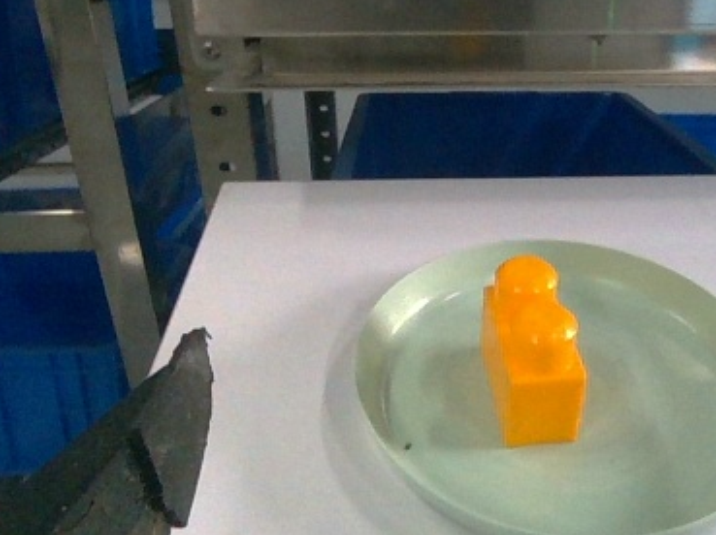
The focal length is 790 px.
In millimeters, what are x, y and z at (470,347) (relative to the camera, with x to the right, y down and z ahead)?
(52, 37, 361)

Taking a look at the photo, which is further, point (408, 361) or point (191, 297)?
point (191, 297)

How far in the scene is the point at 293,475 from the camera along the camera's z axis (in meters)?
0.315

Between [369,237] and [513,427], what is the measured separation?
0.552 ft

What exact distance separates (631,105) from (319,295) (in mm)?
615

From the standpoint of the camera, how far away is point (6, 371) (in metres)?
0.887

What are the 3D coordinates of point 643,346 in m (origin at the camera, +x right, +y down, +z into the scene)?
(0.133, 0.037, 0.357)

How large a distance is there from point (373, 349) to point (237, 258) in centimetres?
11.9

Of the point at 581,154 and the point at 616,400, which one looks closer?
the point at 616,400

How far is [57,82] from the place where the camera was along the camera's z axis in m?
0.572

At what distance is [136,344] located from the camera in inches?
27.38

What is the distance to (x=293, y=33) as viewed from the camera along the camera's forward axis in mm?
425

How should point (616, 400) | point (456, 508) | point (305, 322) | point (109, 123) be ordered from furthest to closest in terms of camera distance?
point (109, 123), point (305, 322), point (616, 400), point (456, 508)

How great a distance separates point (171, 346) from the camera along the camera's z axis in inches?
15.24

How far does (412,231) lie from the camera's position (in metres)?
0.450

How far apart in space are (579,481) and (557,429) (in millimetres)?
22

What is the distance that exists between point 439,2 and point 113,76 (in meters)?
0.278

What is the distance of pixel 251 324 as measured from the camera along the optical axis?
39.1cm

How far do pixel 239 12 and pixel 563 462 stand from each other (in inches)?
11.12

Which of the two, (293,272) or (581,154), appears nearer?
(293,272)

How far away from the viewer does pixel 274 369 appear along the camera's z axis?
0.365m

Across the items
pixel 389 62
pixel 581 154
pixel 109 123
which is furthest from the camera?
pixel 581 154

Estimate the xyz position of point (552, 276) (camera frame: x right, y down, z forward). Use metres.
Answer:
(0.079, 0.004, 0.318)
